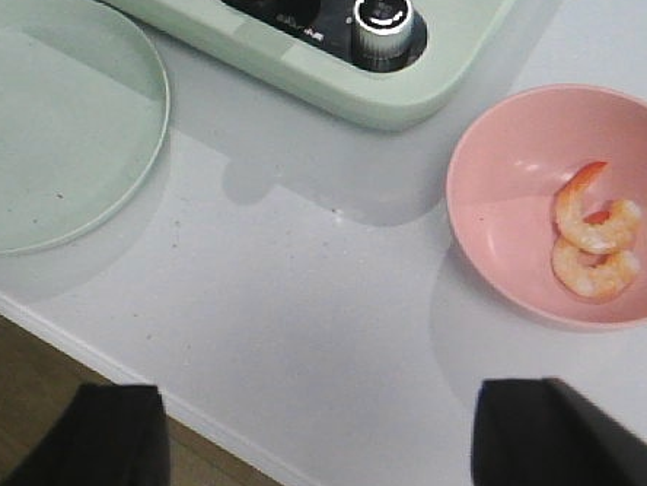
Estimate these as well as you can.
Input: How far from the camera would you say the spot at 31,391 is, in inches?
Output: From where the picture was taken, the spot at 31,391 is about 46.2 in away.
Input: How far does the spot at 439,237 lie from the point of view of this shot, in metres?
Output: The camera sees the spot at 439,237 at a depth of 0.416 m.
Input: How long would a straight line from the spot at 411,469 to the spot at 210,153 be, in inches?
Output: The vector from the spot at 411,469 to the spot at 210,153 has a length of 8.5 in.
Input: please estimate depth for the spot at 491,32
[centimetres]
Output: The spot at 491,32 appears at a camera distance of 40.2 cm.
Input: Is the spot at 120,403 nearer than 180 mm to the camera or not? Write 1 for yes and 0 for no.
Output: 1
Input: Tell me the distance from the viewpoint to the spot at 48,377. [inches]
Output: The camera is separated from the spot at 48,377 by 46.5 in.
